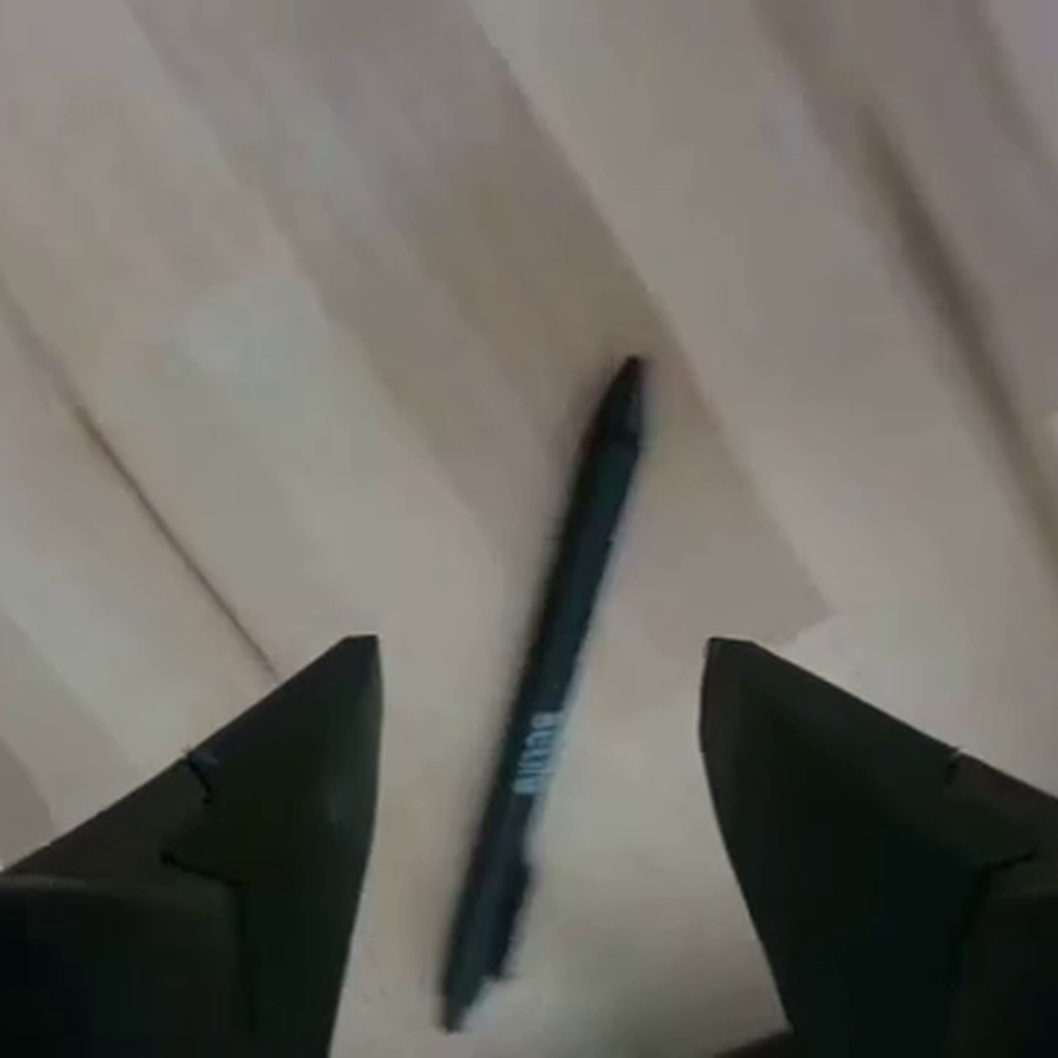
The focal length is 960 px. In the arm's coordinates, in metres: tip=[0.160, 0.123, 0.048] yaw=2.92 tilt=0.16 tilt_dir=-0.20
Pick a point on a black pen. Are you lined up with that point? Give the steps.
Black pen: pixel (545, 692)
Where the gripper would land: (583, 512)
Error right in the image ≈ -0.007 m
Error up in the image ≈ -0.034 m
Image right, in the arm's axes = (cos(yaw), sin(yaw)) = (cos(2.92), sin(2.92)) = (-0.976, 0.220)
Image up, in the arm's axes = (-sin(yaw), cos(yaw)) = (-0.220, -0.976)
Move = error right × image right + error up × image up = -0.007 × (-0.976, 0.220) + (-0.034) × (-0.220, -0.976) = (0.014, 0.032) m
Target = tip + move = (0.160, 0.123) + (0.014, 0.032) = (0.174, 0.155) m
Length of the move = √(0.014² + 0.032²) = 0.035 m
Lined up (within 0.02 m)? 0.035 ≥ 0.02, so no
